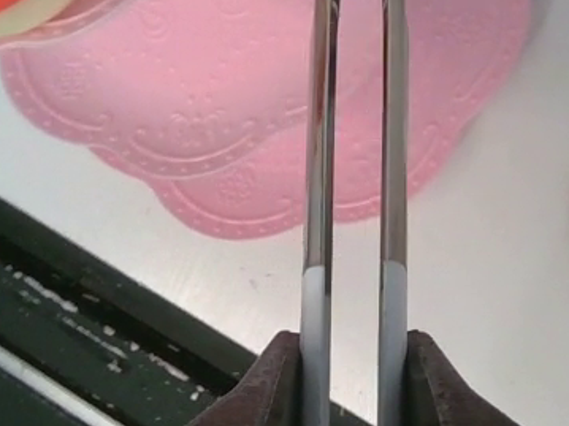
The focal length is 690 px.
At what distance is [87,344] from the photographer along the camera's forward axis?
421 mm

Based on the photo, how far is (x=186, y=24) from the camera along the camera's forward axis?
0.288 metres

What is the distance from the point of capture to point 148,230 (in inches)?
16.13

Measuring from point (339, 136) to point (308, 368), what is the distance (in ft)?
0.801

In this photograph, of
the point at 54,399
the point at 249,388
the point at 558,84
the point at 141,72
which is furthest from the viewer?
the point at 54,399

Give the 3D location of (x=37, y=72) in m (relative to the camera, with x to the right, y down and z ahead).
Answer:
(-0.101, -0.058, 0.302)

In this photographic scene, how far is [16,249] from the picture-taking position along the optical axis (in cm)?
44.3

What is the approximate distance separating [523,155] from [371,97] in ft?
0.274

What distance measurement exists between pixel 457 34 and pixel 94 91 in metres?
0.178

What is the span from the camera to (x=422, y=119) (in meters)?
0.351

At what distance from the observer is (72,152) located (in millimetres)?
425

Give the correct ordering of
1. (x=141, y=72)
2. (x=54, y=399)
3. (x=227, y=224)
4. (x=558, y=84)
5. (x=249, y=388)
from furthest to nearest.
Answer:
1. (x=54, y=399)
2. (x=227, y=224)
3. (x=558, y=84)
4. (x=141, y=72)
5. (x=249, y=388)

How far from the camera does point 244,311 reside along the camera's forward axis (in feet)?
1.284

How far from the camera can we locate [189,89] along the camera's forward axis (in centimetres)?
28.6

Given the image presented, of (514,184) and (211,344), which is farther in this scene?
(211,344)

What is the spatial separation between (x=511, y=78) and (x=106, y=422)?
11.95 inches

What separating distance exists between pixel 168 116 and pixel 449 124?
0.464 ft

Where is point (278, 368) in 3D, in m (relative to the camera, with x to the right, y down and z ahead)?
(-0.001, 0.026, 0.115)

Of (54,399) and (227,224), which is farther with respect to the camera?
(54,399)

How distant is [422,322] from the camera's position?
35.9 cm

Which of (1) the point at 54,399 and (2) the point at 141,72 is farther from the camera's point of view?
(1) the point at 54,399

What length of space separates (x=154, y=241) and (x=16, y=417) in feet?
0.469

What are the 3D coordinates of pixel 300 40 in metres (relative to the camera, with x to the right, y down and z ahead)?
(0.007, -0.066, 0.268)
